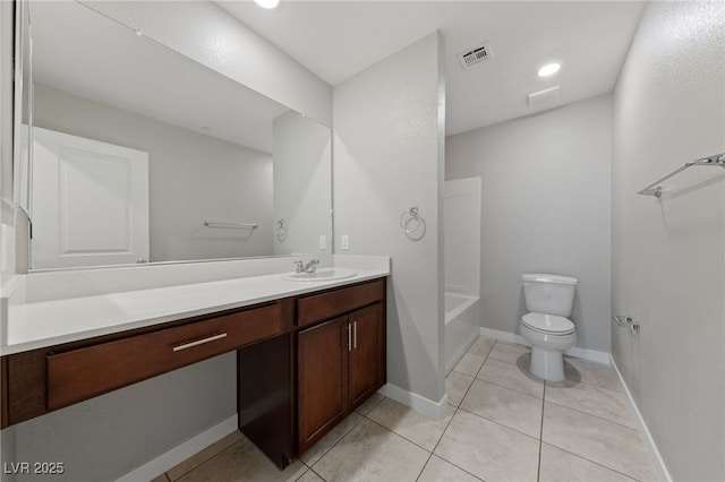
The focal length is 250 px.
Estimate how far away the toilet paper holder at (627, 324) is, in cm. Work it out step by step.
Edge pixels: (612, 316), (640, 328)
Physical size ≈ 19.0 cm
Apparent size = sqrt((640 - 612)^2 + (328 - 316)^2) = 30 px
Distance = focal length * physical size / apparent size = 250 * 19.0 / 30 = 158.3 cm
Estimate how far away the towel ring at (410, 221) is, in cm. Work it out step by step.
Edge pixels: (404, 211), (416, 236)
Physical size ≈ 18.3 cm
Apparent size = sqrt((416 - 404)^2 + (236 - 211)^2) = 28 px
Distance = focal length * physical size / apparent size = 250 * 18.3 / 28 = 163.4 cm
